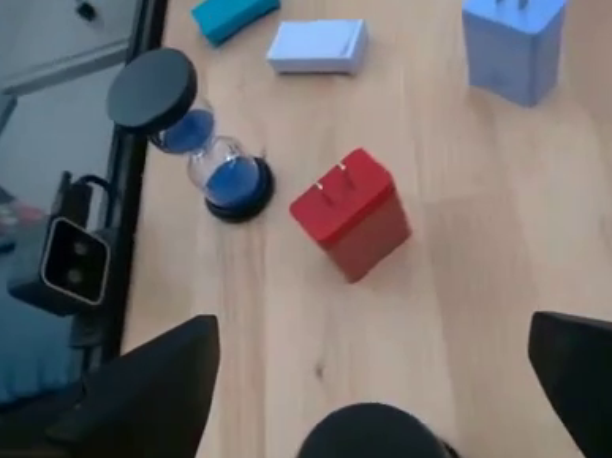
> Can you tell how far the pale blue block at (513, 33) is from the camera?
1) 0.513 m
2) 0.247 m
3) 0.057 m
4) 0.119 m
2)
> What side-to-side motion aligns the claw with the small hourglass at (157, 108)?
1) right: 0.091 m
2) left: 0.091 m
2)
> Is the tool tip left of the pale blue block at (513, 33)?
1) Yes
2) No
1)
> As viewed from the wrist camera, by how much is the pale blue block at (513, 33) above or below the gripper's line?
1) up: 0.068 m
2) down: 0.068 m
1)
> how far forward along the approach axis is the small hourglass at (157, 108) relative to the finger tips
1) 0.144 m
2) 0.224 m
1)
